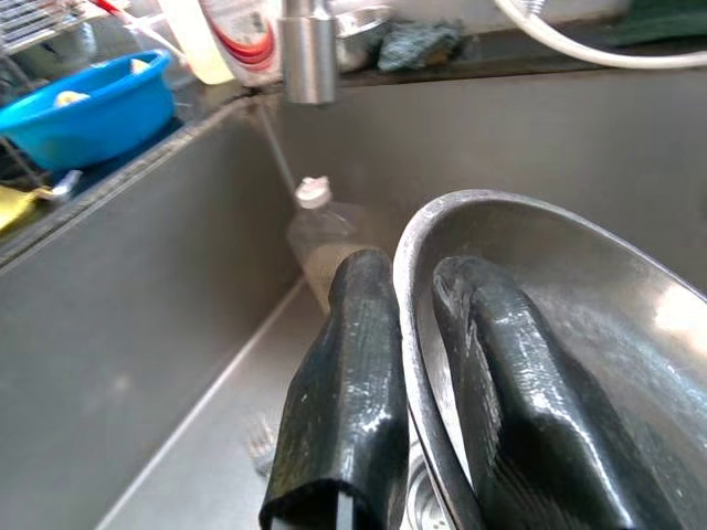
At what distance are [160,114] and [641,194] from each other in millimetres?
389

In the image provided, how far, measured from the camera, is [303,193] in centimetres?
38.3

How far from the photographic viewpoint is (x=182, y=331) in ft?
1.342

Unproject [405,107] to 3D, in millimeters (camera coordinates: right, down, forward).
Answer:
(40, -121, 355)

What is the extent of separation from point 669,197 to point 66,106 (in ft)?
1.425

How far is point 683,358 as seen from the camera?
0.176 metres

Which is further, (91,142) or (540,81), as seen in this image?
(91,142)

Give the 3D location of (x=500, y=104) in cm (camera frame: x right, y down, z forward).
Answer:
(10.4, -11.0, 31.5)

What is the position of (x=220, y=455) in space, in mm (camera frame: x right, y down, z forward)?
(-121, 177, 389)

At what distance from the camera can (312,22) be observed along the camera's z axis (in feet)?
0.556

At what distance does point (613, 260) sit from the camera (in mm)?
187

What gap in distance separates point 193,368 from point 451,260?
386mm

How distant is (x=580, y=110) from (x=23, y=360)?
0.415 meters

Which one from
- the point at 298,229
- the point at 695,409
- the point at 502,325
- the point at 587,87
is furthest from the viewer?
the point at 298,229

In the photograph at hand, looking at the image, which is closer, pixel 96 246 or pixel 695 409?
pixel 695 409

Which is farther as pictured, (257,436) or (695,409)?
(257,436)

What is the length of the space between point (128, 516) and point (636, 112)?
49.1 centimetres

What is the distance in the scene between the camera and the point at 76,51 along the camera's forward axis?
19.45 inches

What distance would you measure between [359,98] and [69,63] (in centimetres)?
36.5

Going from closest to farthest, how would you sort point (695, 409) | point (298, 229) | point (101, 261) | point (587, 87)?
point (695, 409) → point (587, 87) → point (101, 261) → point (298, 229)

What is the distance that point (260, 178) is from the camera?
17.99 inches

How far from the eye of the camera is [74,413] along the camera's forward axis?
0.337m

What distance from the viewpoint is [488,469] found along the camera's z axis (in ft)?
0.212
